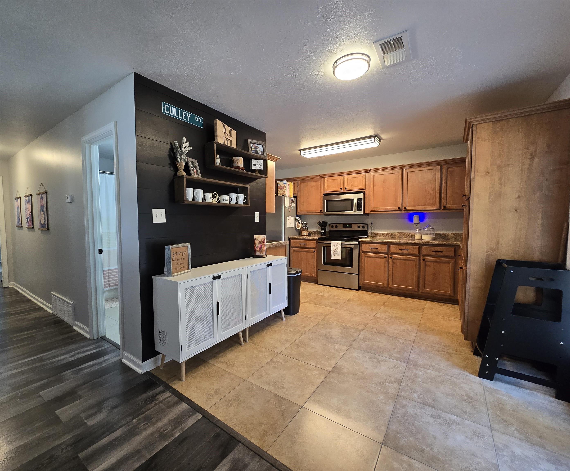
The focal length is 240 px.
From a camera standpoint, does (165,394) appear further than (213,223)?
No

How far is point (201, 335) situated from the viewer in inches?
83.4

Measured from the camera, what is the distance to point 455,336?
9.14 feet

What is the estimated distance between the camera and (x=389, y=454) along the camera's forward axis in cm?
138

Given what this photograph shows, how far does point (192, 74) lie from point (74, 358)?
2859mm

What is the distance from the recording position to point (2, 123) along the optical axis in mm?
2982

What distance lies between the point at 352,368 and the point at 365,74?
2.56 metres

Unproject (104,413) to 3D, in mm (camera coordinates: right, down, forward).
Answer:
(-1238, 1221, 1678)

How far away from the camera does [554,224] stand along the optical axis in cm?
213

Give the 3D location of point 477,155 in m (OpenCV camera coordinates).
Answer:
(1.87, -0.77, 2.38)

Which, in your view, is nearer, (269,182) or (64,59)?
(64,59)

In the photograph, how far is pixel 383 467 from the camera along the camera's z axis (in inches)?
51.2

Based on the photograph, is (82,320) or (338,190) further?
(338,190)

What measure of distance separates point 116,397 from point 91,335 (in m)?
1.29

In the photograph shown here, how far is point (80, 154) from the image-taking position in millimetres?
2641

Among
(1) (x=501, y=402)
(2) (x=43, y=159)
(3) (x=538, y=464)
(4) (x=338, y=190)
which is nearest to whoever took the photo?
(3) (x=538, y=464)

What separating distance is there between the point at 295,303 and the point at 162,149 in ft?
8.06

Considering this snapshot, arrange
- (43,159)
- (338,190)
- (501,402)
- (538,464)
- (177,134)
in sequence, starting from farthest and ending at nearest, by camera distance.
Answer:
(338,190)
(43,159)
(177,134)
(501,402)
(538,464)

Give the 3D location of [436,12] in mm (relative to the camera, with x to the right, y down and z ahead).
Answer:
(901, -1327, 1454)

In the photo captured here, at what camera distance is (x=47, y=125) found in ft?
10.2

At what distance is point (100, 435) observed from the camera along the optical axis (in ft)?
4.93

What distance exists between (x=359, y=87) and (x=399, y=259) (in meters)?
2.92

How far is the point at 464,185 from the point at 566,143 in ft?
4.98
